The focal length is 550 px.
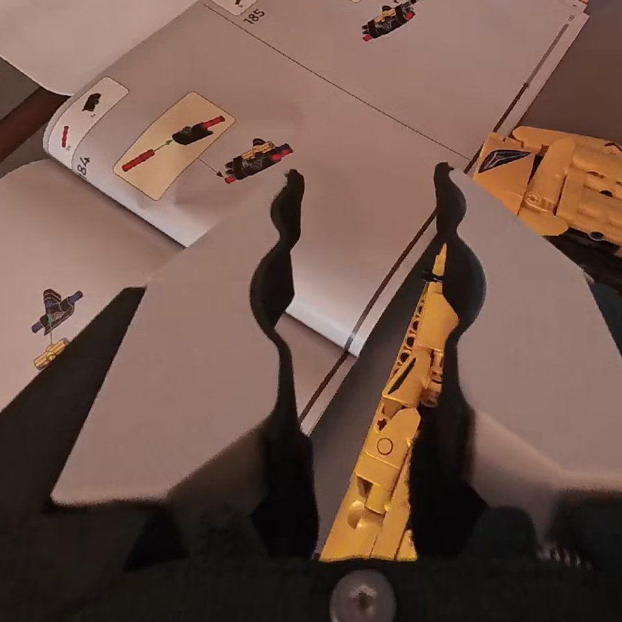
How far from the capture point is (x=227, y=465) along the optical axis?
0.07 meters

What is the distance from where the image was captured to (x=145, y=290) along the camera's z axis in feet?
0.32

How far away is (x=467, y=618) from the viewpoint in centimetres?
5.3

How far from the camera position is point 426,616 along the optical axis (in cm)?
5.4

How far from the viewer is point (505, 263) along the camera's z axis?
0.314 ft

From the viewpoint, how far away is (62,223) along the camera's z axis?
0.27 metres

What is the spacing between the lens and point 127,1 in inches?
12.44
